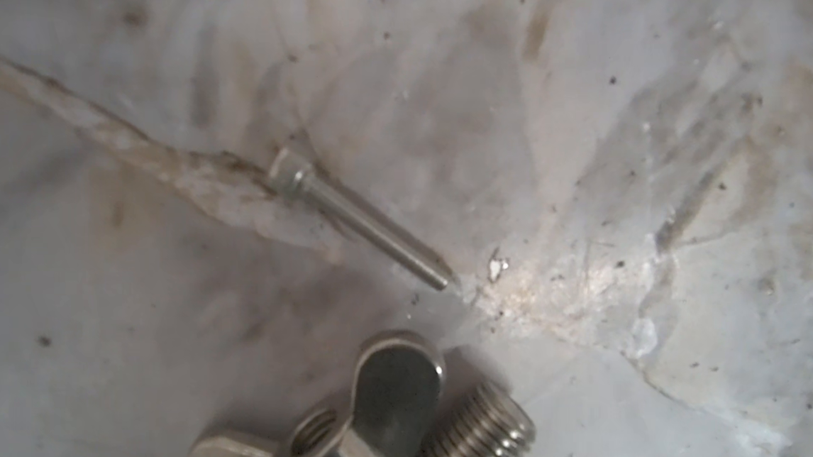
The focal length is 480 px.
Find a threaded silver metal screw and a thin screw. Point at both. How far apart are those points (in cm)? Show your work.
Threaded silver metal screw: at (471, 453), depth ≈ 8.9 cm
Thin screw: at (301, 181), depth ≈ 8.0 cm
Gap across the image ≈ 5.4 cm
Depth gap = 8.9 - 8.0 = 0.9 cm
Total distance = sqrt(gap across the image^2 + depth gap^2) = sqrt(5.4^2 + 0.9^2) = 5.5 cm
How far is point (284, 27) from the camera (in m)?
0.07
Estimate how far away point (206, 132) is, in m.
0.08
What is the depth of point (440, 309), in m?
0.09
